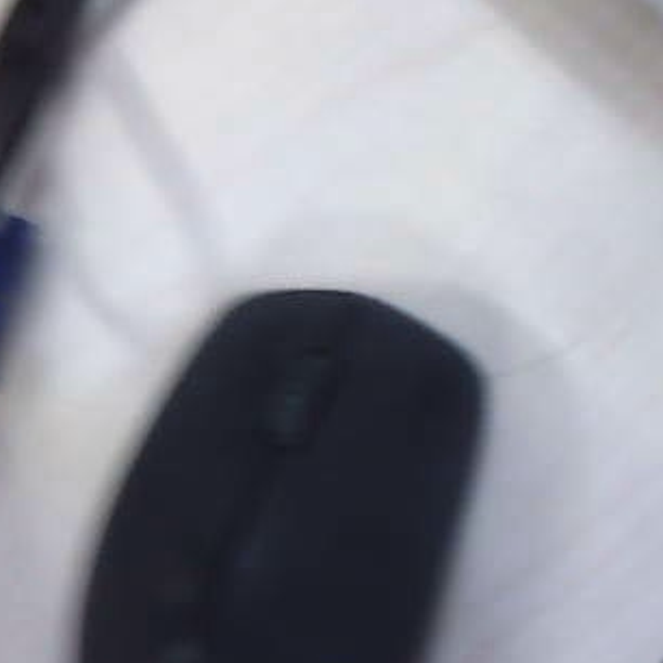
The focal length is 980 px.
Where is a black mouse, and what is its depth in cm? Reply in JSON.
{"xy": [265, 581], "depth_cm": 15.4}
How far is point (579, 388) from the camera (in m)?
0.181
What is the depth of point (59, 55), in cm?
23.1
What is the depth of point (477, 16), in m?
0.211
